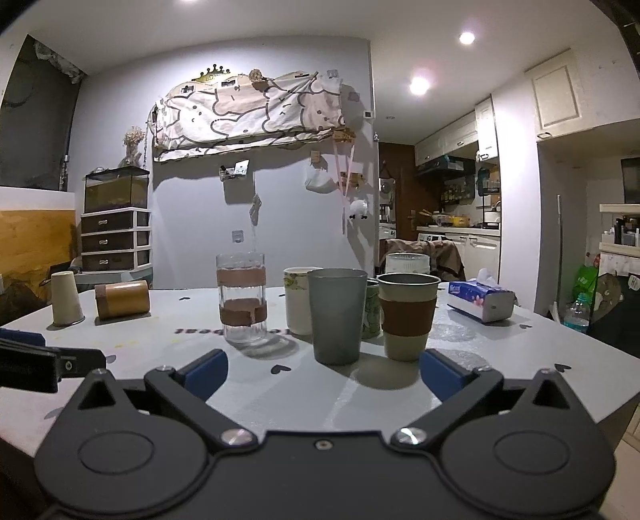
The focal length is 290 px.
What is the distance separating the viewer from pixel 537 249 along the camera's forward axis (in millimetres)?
1536

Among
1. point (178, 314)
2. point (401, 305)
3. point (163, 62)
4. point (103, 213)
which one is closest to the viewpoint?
point (401, 305)

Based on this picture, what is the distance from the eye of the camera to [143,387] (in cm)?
7.7

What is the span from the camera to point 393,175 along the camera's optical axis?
356.5 cm

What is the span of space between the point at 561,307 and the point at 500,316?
1664 mm

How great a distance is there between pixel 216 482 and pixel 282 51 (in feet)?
5.84

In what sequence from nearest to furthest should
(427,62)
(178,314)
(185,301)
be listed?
(178,314), (185,301), (427,62)

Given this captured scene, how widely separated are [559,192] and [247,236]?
6.408 feet

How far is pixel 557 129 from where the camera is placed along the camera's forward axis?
3.832 feet

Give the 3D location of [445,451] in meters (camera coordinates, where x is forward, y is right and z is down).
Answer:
(0.049, 0.024, 0.035)

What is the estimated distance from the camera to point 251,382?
1.069 feet

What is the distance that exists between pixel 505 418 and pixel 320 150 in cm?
147.2

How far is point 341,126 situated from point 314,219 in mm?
480

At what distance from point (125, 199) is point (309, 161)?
91.6cm

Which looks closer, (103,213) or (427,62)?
(103,213)

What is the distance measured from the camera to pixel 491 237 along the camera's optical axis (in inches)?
81.44

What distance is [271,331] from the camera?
500 millimetres

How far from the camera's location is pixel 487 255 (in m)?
2.13

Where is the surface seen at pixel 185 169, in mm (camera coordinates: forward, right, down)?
(1323, -715, -554)

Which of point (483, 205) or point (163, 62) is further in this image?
point (483, 205)

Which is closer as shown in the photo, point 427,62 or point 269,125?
point 269,125

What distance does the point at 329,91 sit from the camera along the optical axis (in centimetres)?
127.9

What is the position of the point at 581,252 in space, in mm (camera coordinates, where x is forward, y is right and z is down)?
(1538, 1806, -181)
